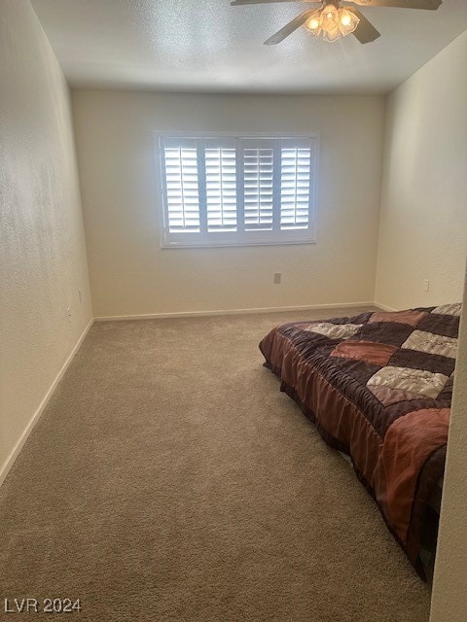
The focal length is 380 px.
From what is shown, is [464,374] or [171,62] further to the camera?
[171,62]

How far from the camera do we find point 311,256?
4785 mm

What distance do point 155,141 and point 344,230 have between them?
2501 millimetres

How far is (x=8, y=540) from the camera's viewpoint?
4.68 feet

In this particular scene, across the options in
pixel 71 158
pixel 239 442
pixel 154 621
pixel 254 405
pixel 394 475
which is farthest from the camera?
pixel 71 158

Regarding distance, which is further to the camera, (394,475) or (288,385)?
(288,385)

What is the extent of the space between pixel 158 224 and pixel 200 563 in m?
3.69

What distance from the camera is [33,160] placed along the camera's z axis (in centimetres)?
252

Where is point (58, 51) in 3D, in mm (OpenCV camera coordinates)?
(-1476, -2199, 3211)

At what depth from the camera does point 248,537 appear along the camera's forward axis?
4.68 ft

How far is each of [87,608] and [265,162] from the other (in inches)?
169

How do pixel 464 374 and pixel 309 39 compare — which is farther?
pixel 309 39

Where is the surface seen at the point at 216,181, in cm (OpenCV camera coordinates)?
(-20, -150, 438)

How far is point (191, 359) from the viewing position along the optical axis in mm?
3236

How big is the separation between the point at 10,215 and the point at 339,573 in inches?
87.8

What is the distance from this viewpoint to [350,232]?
481 cm

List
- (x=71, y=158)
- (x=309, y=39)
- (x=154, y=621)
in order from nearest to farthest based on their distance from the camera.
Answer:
(x=154, y=621), (x=309, y=39), (x=71, y=158)

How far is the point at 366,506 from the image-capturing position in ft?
5.14

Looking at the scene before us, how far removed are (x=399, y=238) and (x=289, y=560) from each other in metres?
3.96

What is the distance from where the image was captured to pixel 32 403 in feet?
7.36

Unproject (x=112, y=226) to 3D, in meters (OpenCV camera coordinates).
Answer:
(-1.38, -0.96, 4.34)

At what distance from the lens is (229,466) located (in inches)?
72.6

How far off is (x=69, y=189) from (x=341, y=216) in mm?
3124
